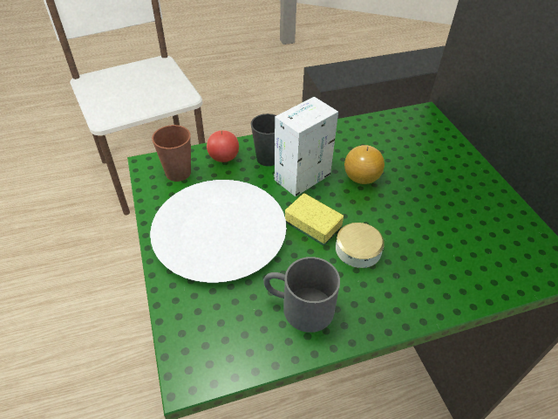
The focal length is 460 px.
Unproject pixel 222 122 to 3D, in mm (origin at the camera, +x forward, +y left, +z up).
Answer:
(2484, 301, 465)

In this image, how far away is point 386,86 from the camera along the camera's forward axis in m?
2.316

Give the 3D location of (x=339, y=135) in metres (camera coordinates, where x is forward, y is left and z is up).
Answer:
(1.099, -0.144, 0.175)

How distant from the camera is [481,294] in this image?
0.803m

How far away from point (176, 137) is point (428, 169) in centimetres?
55.0

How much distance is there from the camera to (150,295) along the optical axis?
0.792 m

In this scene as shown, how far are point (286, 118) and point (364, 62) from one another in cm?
170.1

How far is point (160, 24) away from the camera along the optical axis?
1.931 m

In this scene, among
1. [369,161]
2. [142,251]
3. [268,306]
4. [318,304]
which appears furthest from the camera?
[369,161]

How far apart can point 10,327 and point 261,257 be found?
1273mm

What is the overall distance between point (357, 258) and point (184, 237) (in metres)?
0.323

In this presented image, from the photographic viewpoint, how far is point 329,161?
38.18 inches

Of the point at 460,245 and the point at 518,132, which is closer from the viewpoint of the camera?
the point at 460,245

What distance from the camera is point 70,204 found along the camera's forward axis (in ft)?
6.749

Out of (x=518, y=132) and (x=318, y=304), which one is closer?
(x=318, y=304)

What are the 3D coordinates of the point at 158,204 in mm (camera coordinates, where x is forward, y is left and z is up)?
(938, 244, 10)

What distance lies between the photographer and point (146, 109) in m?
1.773

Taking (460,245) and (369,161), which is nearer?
(460,245)

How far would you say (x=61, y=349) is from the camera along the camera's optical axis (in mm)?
1592

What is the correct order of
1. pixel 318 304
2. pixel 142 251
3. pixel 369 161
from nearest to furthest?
pixel 318 304, pixel 142 251, pixel 369 161

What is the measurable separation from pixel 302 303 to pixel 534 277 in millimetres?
445

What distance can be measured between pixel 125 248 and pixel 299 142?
126.4cm

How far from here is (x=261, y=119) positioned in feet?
3.261
